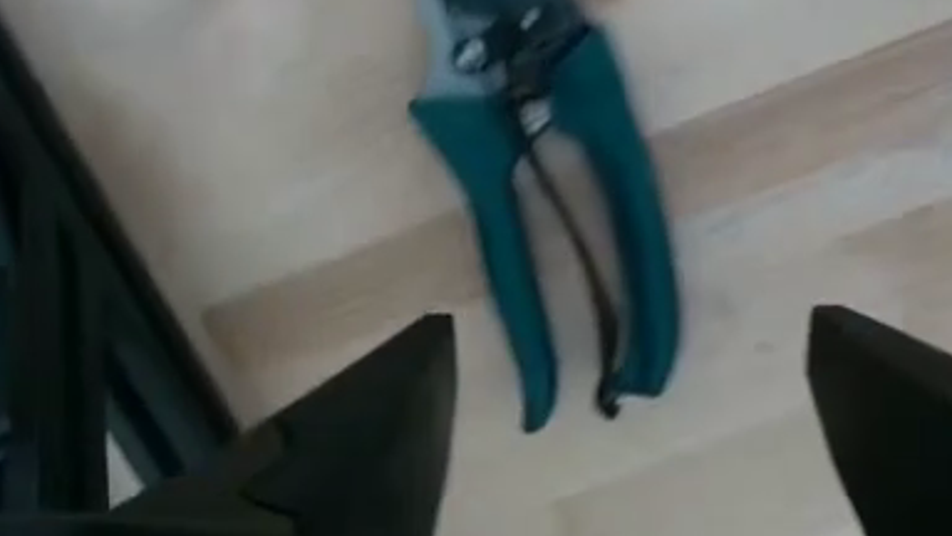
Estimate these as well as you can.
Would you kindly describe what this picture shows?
A pair of pruning shears with teal handles lies on a pale wood-look surface, with dark gripper fingers at the lower edge.
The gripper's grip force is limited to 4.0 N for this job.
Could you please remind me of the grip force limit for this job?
4.0 N
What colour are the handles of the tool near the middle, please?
The handles are teal.
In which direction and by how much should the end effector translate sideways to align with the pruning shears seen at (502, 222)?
Left by 2.3 centimetres
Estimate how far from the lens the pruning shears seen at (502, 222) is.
20.6 centimetres
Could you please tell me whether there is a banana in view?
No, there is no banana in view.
